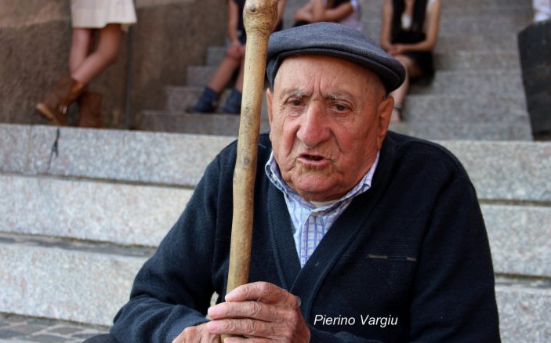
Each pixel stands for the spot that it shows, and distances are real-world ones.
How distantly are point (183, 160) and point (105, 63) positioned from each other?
1.60 metres

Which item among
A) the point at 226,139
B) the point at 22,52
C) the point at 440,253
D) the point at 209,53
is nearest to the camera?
the point at 440,253

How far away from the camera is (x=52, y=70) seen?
5.26 m

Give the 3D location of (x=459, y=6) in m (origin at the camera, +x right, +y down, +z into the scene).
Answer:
(1.69, -1.51, 7.06)

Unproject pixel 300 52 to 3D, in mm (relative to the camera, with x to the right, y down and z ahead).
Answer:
(60, -288, 1858)

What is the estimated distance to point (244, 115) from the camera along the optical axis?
163 cm

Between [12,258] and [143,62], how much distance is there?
329 cm

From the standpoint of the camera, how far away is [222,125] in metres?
5.46

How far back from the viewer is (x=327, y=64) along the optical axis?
186cm

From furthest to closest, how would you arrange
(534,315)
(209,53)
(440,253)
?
(209,53)
(534,315)
(440,253)

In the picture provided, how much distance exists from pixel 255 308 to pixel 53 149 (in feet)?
9.08

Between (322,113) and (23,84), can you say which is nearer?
(322,113)

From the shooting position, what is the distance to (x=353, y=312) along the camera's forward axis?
191cm

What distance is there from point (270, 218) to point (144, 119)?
4176 mm

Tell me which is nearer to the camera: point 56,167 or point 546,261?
point 546,261

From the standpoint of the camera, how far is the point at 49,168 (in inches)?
159

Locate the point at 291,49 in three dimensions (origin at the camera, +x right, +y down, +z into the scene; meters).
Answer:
(0.04, -0.29, 1.86)

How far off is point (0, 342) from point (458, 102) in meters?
3.66

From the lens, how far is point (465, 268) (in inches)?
72.9

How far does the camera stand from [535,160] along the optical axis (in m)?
3.40

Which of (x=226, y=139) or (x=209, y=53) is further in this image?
(x=209, y=53)

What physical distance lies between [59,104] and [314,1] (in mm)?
2161

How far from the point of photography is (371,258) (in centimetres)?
192
